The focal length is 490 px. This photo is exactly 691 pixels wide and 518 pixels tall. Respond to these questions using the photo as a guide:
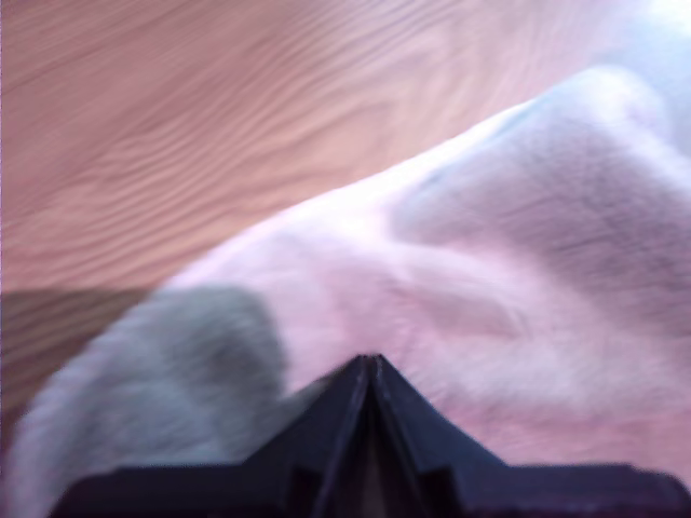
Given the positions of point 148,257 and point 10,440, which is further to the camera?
point 148,257

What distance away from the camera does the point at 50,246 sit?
0.136 metres

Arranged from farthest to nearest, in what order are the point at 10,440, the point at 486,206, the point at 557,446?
1. the point at 486,206
2. the point at 557,446
3. the point at 10,440

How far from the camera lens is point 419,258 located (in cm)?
14.8

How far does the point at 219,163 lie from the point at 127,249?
0.041 metres

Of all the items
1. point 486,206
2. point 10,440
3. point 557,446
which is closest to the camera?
point 10,440

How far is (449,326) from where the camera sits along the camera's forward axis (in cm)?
14.2

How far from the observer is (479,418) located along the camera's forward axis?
134 millimetres

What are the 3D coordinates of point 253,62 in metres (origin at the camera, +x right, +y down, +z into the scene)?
(-0.037, -0.075, 0.182)

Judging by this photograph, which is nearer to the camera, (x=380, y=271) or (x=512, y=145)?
(x=380, y=271)

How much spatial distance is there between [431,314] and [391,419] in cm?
5.0

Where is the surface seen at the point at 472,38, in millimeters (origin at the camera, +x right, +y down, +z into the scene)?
(52, -99, 214)

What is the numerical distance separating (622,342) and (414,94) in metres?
0.116

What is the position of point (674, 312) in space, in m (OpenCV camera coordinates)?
(0.099, 0.015, 0.151)

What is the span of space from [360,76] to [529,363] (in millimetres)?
123

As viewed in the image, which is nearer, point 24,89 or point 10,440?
point 10,440

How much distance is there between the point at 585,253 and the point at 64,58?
184 mm

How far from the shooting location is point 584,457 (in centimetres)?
13.5

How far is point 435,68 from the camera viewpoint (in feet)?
0.659

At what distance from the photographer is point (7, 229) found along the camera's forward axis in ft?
0.447

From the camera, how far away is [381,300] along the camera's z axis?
0.140 metres

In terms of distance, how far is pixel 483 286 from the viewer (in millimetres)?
147

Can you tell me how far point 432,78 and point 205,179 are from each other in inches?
4.01
